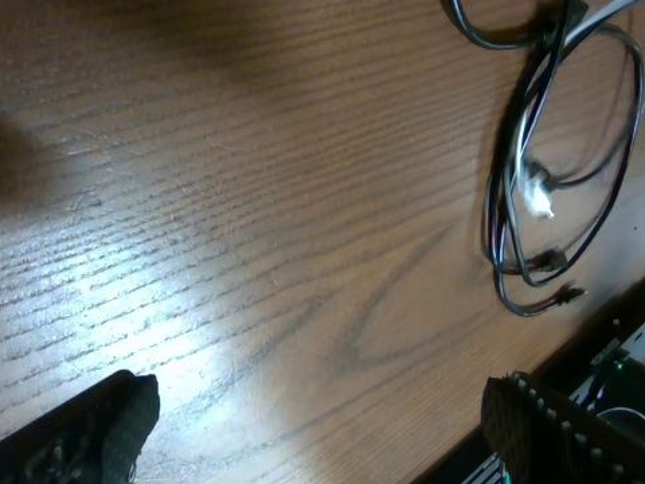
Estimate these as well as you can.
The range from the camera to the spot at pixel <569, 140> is 27 centimetres.
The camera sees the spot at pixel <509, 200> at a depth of 25 centimetres.
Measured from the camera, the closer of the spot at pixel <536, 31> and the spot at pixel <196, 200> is the spot at pixel <196, 200>.
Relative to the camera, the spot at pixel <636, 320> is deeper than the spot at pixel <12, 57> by 32 centimetres.
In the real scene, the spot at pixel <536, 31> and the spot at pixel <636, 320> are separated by 34 centimetres, point to point.
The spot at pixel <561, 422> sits 7 centimetres from the camera.
